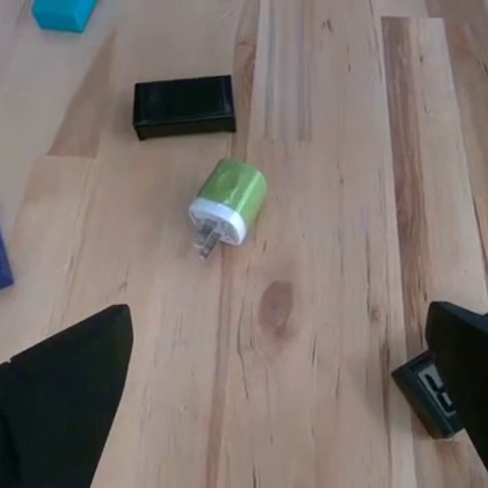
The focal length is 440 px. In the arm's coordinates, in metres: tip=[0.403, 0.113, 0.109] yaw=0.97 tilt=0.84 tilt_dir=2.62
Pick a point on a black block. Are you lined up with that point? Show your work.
Black block: pixel (185, 105)
Spot straight below the gripper: (290, 393)
Error right in the picture ≈ -0.056 m
Error up in the picture ≈ 0.165 m
Picture right, in the arm's axes = (cos(yaw), sin(yaw)) = (cos(0.97), sin(0.97)) = (0.565, 0.825)
Picture up, in the arm's axes = (-sin(yaw), cos(yaw)) = (-0.825, 0.565)
Move = error right × picture right + error up × picture up = -0.056 × (0.565, 0.825) + 0.165 × (-0.825, 0.565) = (-0.168, 0.047) m
Target = tip + move = (0.403, 0.113) + (-0.168, 0.047) = (0.235, 0.160) m
Distance to move = √((-0.168)² + 0.047²) = 0.174 m
Lined up (within 0.02 m)? 0.174 ≥ 0.02, so no
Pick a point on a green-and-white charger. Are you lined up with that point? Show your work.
Green-and-white charger: pixel (228, 204)
Spot straight below the gripper: (290, 393)
Error right in the picture ≈ -0.026 m
Error up in the picture ≈ 0.086 m
Picture right, in the arm's axes = (cos(yaw), sin(yaw)) = (cos(0.97), sin(0.97)) = (0.565, 0.825)
Picture up, in the arm's axes = (-sin(yaw), cos(yaw)) = (-0.825, 0.565)
Move = error right × picture right + error up × picture up = -0.026 × (0.565, 0.825) + 0.086 × (-0.825, 0.565) = (-0.086, 0.027) m
Target = tip + move = (0.403, 0.113) + (-0.086, 0.027) = (0.317, 0.140) m
Distance to move = √((-0.086)² + 0.027²) = 0.090 m
Lined up (within 0.02 m)? 0.090 ≥ 0.02, so no
